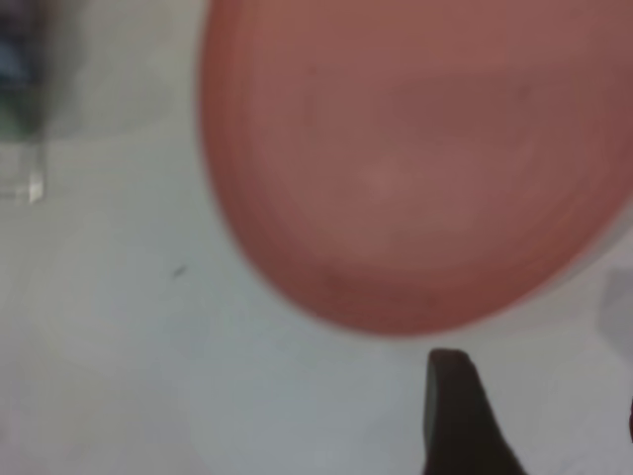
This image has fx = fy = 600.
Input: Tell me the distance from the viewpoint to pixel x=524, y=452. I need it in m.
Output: about 0.212 m
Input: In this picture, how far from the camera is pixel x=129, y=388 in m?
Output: about 0.365 m
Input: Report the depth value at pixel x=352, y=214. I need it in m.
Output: about 0.252 m
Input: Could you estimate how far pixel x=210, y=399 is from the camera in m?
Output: about 0.318 m
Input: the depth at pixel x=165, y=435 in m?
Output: about 0.343 m
